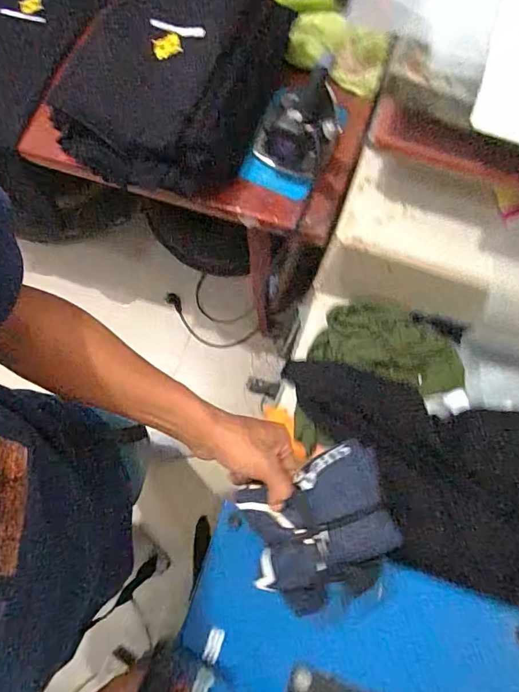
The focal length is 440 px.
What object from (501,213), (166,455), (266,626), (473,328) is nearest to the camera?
(266,626)

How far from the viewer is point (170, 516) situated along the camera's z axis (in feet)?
4.26

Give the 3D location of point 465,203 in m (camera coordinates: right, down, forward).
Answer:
(0.313, -0.221, 0.680)

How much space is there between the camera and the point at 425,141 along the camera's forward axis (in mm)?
543

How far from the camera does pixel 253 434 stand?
0.44 m

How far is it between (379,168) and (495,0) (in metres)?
0.24

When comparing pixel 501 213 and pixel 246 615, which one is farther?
pixel 501 213

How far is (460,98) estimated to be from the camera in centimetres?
47.4

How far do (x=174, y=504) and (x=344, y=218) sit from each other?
0.99m

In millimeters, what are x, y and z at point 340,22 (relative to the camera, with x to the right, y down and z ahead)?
(147, -589, 763)

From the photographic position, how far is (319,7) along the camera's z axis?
758 millimetres

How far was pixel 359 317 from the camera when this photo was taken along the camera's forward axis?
2.545 ft

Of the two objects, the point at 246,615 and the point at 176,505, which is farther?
the point at 176,505

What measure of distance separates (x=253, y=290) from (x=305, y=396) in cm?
71.4

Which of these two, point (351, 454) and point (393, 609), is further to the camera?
point (393, 609)

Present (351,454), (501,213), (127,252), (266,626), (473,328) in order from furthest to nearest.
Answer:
1. (127,252)
2. (473,328)
3. (501,213)
4. (266,626)
5. (351,454)

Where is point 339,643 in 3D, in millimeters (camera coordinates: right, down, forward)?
(91, 346, 553)

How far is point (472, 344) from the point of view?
2.502 ft

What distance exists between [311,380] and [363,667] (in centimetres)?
38.6

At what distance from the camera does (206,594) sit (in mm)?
568

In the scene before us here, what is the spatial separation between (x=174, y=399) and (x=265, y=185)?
0.48 metres

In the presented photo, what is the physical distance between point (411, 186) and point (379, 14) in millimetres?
244

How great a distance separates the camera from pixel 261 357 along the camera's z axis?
1.42 meters
